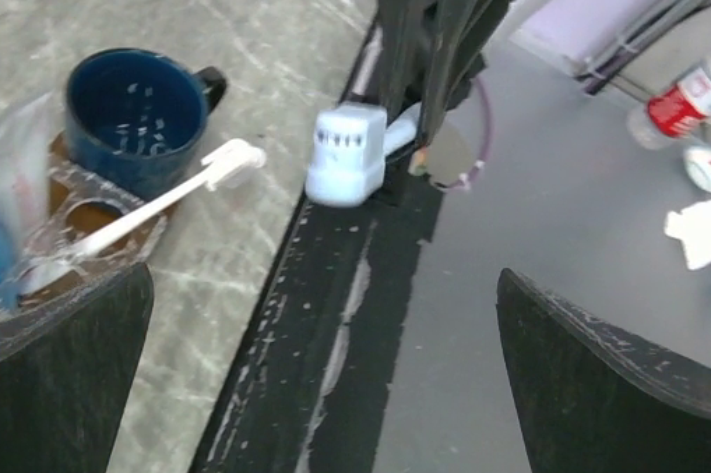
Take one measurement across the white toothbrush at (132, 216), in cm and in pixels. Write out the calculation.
Actual size: about 14.2 cm
Opposite edges: (22, 278), (256, 147)
Apparent size = sqrt((256 - 22)^2 + (278 - 147)^2) = 268 px
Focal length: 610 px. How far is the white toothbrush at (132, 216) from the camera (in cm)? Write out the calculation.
Depth = focal length * actual size / apparent size = 610 * 14.2 / 268 = 32.3 cm
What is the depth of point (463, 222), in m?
0.603
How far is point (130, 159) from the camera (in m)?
0.365
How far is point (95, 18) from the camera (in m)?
0.545
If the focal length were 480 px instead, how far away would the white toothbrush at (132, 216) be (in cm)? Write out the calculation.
Depth = focal length * actual size / apparent size = 480 * 14.2 / 268 = 25.4 cm
